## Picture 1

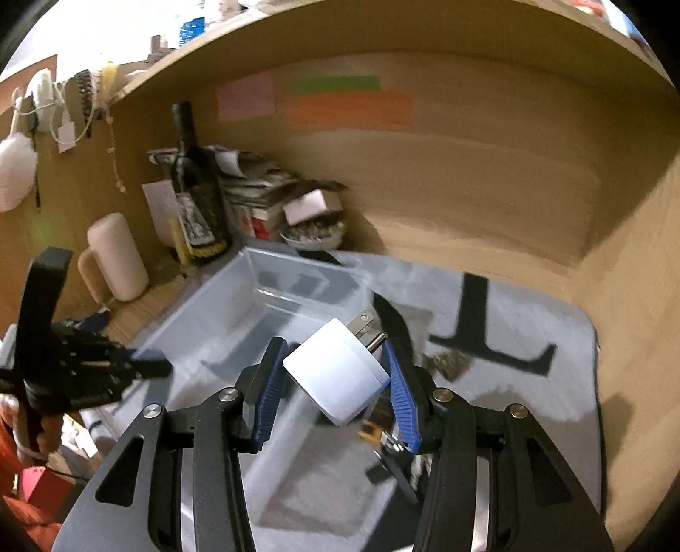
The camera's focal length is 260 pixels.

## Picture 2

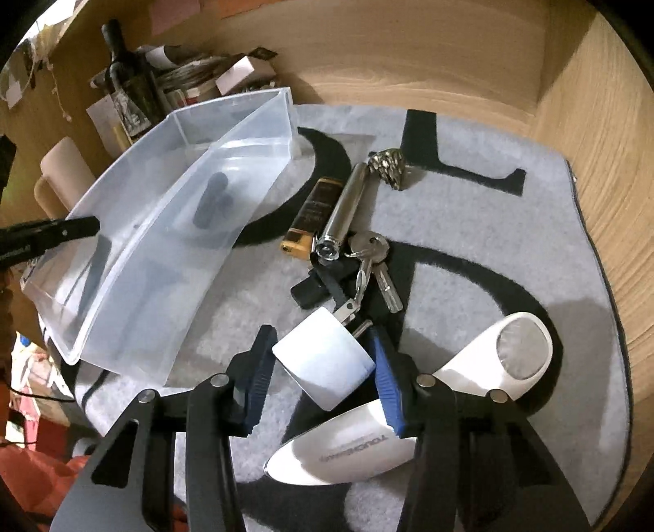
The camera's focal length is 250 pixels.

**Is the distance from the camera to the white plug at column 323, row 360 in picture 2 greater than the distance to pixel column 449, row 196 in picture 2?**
No.

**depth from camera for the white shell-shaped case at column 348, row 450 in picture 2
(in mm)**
81

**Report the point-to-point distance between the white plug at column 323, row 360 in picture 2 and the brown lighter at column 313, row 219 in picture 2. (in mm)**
106

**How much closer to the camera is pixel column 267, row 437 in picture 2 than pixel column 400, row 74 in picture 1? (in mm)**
173

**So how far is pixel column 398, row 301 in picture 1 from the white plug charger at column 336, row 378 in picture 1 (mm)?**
251

